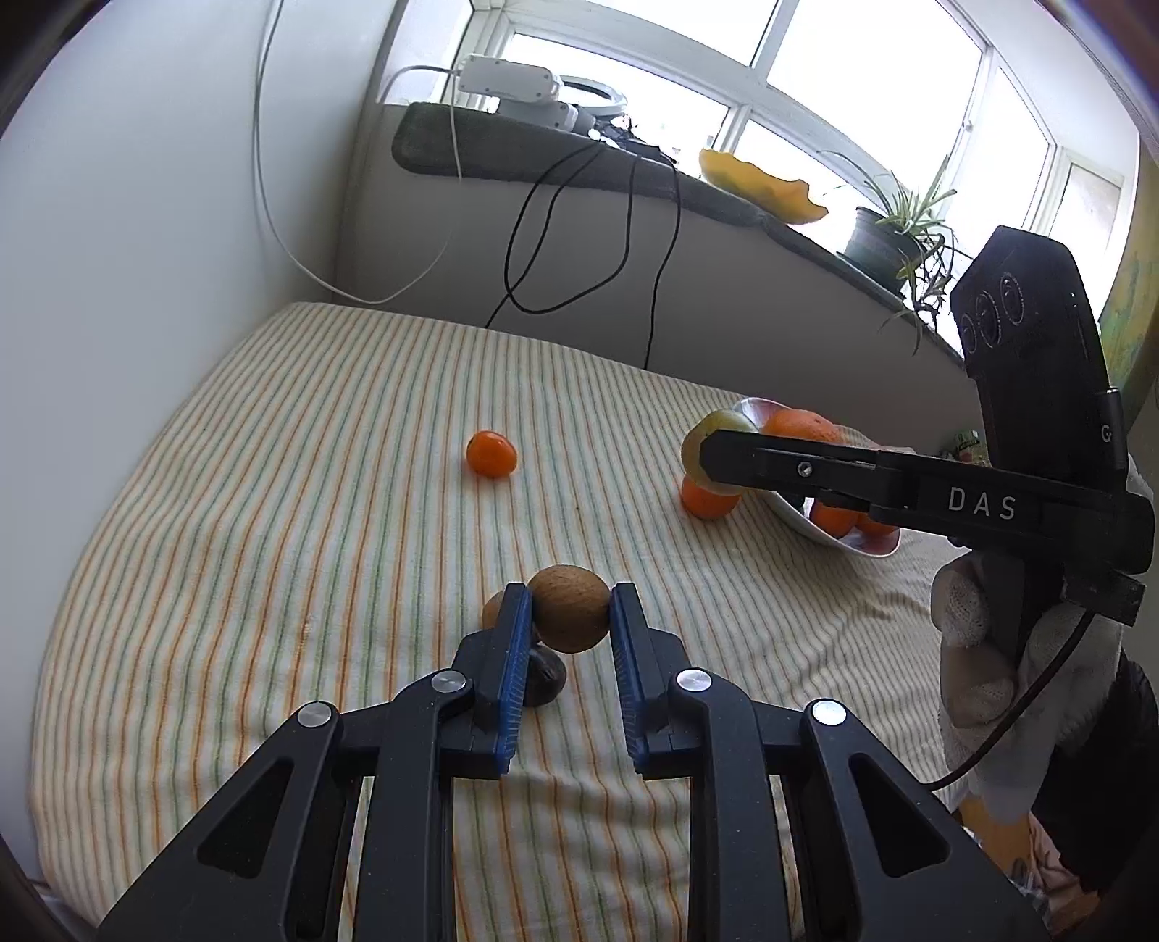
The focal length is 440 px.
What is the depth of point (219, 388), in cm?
21.7
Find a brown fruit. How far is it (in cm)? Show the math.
Location: (569, 596)
Edge pixels: (568, 565), (568, 652)
Size in pixels = 652 - 565 = 87 px
Physical size ~ 2.6 cm
Distance from the camera = focal length * physical size / size in pixels = 440 * 2.6 / 87 = 13.1 cm
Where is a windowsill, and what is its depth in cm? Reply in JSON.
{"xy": [497, 148], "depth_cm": 36.8}
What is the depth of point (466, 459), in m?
0.247
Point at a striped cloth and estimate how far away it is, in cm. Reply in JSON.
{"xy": [303, 541], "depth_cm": 17.1}
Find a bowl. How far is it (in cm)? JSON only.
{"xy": [815, 531], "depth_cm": 25.3}
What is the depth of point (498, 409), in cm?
29.2
